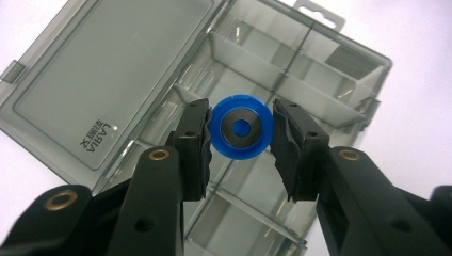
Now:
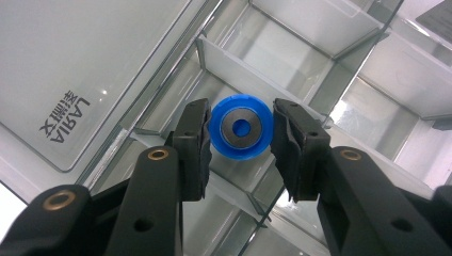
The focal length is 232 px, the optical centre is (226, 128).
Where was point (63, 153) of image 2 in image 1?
[94, 158]
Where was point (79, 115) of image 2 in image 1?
[104, 134]
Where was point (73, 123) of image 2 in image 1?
[100, 139]
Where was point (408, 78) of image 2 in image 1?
[312, 101]
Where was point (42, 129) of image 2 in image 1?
[81, 144]
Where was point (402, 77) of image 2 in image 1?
[309, 101]
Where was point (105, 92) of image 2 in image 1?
[120, 119]
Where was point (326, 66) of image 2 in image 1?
[266, 96]
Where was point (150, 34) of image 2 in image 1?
[150, 82]
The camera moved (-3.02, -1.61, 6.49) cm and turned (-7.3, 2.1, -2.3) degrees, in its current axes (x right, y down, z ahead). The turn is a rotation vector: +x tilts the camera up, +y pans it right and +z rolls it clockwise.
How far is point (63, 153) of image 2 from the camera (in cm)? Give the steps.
Match in image 1: (94, 158)
Lens distortion: small
Without the rotation = (94, 158) rotated by (7.3, -2.1, 2.3) degrees = (83, 123)
Shift in y = 123 - 153 = -30 px
Pixels from centre = 123 - 128 = -5 px
Depth = (focal length * move down - pixels from centre * move ahead) / shift = (232 * (-1.61) - (-5) * 6.49) / (-30) = (-373.52 - (-32.45)) / (-30) = -341.07 / (-30) = 11.4 cm
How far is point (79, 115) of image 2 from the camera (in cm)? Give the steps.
Match in image 1: (104, 134)
Lens distortion: small
Without the rotation = (104, 134) rotated by (7.3, -2.1, 2.3) degrees = (93, 99)
Shift in y = 99 - 115 = -16 px
Pixels from centre = 99 - 128 = -29 px
Depth = (focal length * move down - pixels from centre * move ahead) / shift = (232 * (-1.61) - (-29) * 6.49) / (-16) = (-373.52 - (-188.21)) / (-16) = -185.31 / (-16) = 11.6 cm
